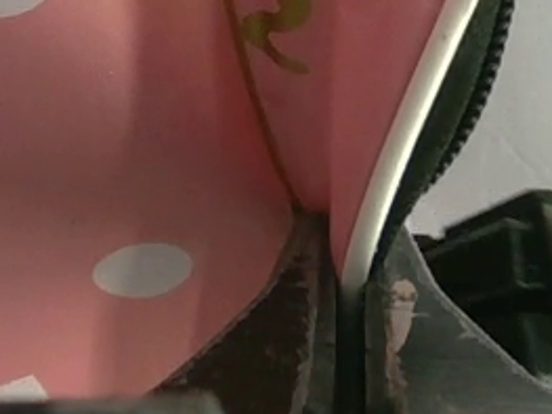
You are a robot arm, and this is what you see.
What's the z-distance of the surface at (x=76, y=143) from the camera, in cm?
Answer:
Close to 16.1 cm.
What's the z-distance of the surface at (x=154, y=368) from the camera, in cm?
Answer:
Close to 17.5 cm.
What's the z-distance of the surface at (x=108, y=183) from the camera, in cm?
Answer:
Close to 16.5 cm.
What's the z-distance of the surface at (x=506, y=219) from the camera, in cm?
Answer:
Close to 28.1 cm.
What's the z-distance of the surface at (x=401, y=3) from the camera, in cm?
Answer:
Close to 11.3 cm.
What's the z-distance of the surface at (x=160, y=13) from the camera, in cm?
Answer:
Close to 15.5 cm.
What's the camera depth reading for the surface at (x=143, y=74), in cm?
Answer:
About 15.8 cm from the camera.
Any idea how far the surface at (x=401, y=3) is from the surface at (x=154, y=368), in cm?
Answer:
Looks like 9.2 cm.
